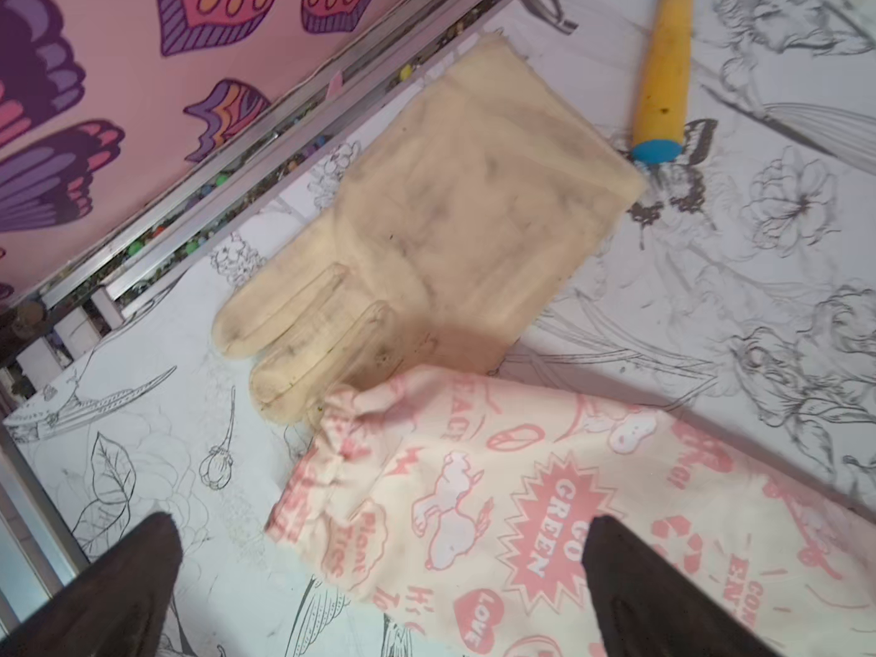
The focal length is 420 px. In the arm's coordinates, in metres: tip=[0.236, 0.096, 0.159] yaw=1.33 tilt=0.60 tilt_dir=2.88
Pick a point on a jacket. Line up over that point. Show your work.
Jacket: pixel (679, 486)
Going straight down, the gripper lands at: (382, 440)
Gap right in the picture ≈ 0.158 m
Gap up in the picture ≈ -0.025 m
Picture right, in the arm's axes = (cos(yaw), sin(yaw)) = (cos(1.33), sin(1.33)) = (0.238, 0.971)
Picture up, in the arm's axes = (-sin(yaw), cos(yaw)) = (-0.971, 0.238)
Move = gap right × picture right + gap up × picture up = 0.158 × (0.238, 0.971) + (-0.025) × (-0.971, 0.238) = (0.062, 0.147) m
Goal = tip + move = (0.236, 0.096) + (0.062, 0.147) = (0.298, 0.243) m
Distance to move = √(0.062² + 0.147²) = 0.160 m
Lined up already (within 0.02 m)? 0.160 ≥ 0.02, so no
